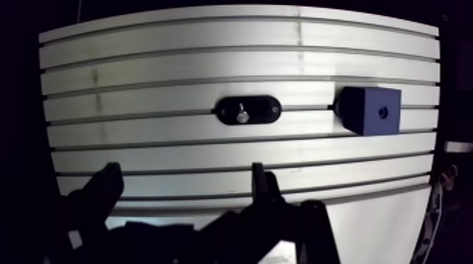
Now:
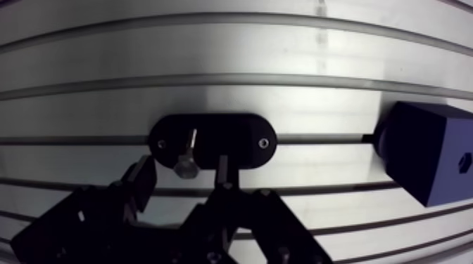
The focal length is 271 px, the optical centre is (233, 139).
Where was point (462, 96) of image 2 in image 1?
[391, 81]
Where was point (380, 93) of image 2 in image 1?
[334, 82]
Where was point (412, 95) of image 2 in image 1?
[354, 82]
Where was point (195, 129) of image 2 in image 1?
[240, 103]
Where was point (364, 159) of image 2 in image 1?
[330, 119]
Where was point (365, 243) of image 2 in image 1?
[339, 174]
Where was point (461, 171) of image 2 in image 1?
[382, 118]
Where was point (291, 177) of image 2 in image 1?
[289, 129]
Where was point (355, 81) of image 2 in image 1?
[319, 77]
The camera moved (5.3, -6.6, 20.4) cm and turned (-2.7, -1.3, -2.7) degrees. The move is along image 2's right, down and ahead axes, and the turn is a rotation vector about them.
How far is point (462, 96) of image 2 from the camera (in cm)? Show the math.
In image 1: (391, 81)
Lens distortion: too large to triangulate
Depth by eye: about 22.1 cm
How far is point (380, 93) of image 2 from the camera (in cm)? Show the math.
In image 1: (334, 82)
Lens distortion: too large to triangulate
Depth by eye: about 21.6 cm
